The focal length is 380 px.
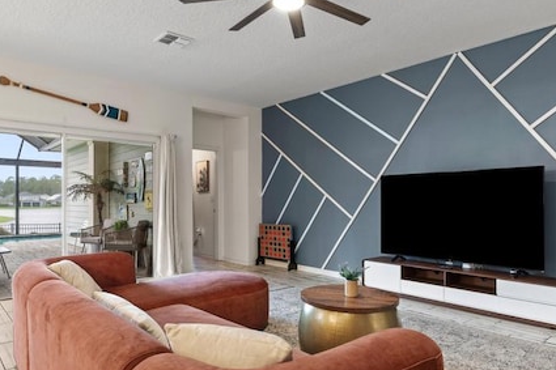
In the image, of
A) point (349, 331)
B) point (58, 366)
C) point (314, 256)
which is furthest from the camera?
point (314, 256)

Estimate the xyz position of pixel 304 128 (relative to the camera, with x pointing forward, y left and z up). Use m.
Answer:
(6.16, -0.41, 0.89)

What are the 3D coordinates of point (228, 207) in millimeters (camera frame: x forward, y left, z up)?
(7123, 938, -423)

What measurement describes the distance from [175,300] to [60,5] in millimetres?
2603

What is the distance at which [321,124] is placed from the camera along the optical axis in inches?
232

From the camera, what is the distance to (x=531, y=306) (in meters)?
3.51

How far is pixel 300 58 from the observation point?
4.52m

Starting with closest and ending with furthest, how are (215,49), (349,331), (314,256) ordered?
(349,331) < (215,49) < (314,256)

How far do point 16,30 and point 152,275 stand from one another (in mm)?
3480

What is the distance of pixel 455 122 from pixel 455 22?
115 centimetres

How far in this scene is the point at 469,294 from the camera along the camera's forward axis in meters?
3.89

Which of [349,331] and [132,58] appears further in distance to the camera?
[132,58]

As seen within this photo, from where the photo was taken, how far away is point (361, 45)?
13.7ft

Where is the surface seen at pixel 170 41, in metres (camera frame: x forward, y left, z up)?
(3.95, 1.10, 1.47)

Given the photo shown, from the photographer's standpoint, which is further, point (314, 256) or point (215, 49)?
point (314, 256)

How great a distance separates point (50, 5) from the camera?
3.19m

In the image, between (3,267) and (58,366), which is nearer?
(58,366)

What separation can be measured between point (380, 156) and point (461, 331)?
2430 millimetres

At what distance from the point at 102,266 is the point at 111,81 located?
3092 mm

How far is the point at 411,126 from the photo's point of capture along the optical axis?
4809 millimetres

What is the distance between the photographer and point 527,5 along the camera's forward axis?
3.41m

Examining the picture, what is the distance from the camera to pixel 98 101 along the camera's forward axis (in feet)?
16.6

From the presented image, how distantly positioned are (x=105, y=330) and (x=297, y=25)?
8.00 ft
